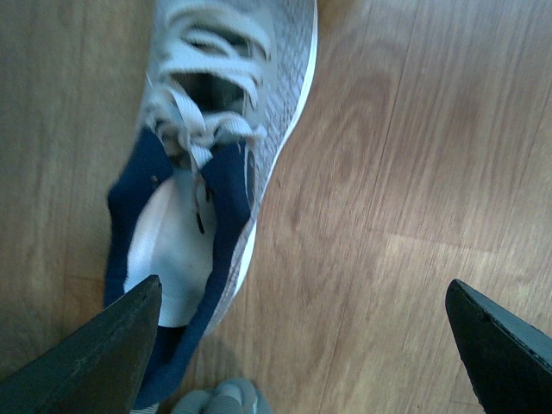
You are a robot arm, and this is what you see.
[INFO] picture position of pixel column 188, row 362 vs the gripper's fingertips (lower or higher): lower
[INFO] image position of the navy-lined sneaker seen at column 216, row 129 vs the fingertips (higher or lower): higher
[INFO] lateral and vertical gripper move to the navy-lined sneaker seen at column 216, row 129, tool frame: left: 3.2 cm, up: 2.8 cm
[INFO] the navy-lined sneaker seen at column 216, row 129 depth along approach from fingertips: 6.2 cm
